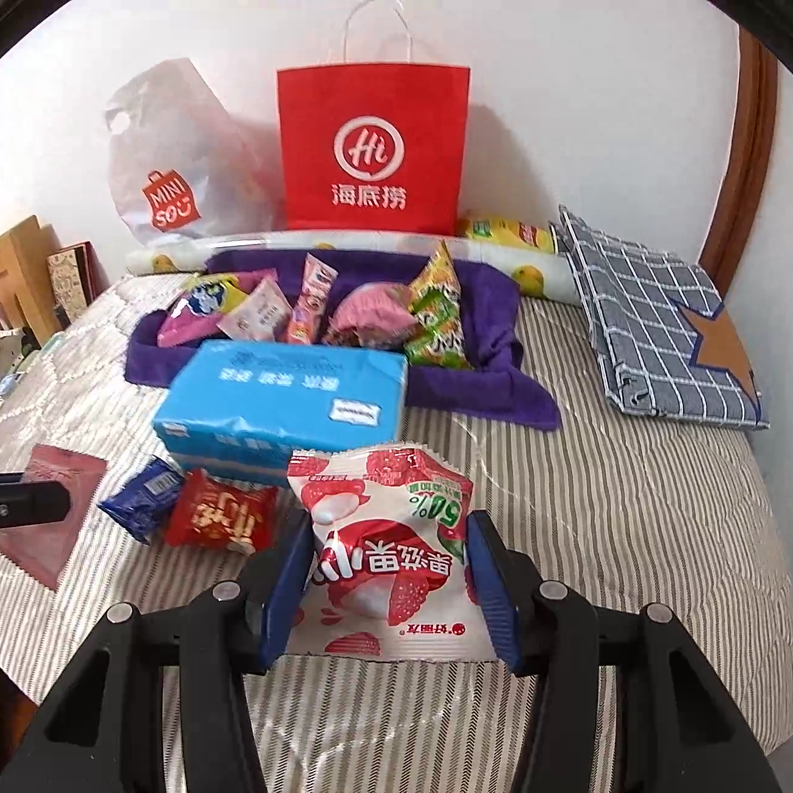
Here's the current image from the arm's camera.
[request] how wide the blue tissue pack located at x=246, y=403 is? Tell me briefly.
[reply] That'd be about 94 mm.
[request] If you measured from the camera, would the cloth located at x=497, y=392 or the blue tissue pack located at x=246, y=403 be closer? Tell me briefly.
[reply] the blue tissue pack
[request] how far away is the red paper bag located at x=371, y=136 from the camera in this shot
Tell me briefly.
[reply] I'd estimate 346 mm.
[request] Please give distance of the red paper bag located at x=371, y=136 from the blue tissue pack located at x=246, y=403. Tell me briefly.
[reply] Estimated: 359 mm.
